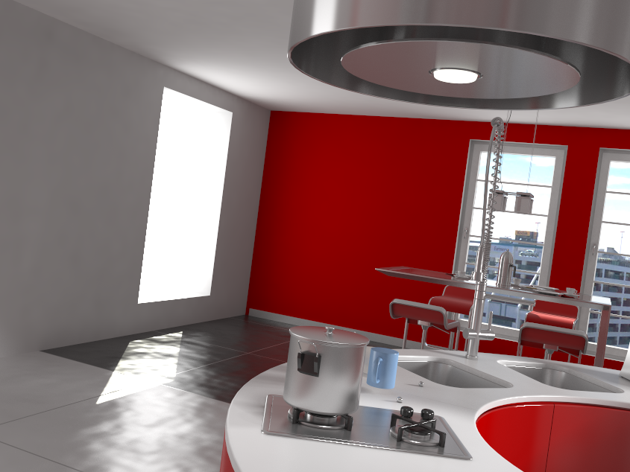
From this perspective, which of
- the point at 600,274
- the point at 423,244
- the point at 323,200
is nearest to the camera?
the point at 600,274

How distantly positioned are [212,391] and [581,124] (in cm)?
455

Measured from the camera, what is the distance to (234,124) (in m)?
7.53

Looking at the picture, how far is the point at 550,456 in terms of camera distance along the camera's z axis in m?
2.16

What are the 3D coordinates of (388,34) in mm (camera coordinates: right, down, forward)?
(133, -368, 1207)

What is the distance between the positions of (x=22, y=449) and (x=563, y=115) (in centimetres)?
542

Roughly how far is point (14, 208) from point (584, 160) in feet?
17.7

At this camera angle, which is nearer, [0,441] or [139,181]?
[0,441]

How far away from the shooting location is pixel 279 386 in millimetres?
1810

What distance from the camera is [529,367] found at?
8.83 ft

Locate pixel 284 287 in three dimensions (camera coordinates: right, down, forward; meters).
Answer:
(-0.38, 0.64, 8.15)

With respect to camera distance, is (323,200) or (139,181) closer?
(139,181)

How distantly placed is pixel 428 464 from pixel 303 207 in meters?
6.76

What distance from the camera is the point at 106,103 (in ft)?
18.3

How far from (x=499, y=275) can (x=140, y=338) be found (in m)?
3.29

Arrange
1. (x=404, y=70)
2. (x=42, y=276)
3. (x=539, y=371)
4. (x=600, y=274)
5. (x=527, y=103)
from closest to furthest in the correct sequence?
(x=404, y=70) → (x=527, y=103) → (x=539, y=371) → (x=42, y=276) → (x=600, y=274)

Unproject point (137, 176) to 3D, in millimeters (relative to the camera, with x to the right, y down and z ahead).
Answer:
(-1647, -557, 6072)

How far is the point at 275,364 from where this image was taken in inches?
231

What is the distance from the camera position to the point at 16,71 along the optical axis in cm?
469

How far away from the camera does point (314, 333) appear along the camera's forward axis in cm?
152

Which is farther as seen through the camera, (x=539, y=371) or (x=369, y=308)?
(x=369, y=308)

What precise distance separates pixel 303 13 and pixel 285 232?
7.04 meters

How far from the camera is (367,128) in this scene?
7.77 metres
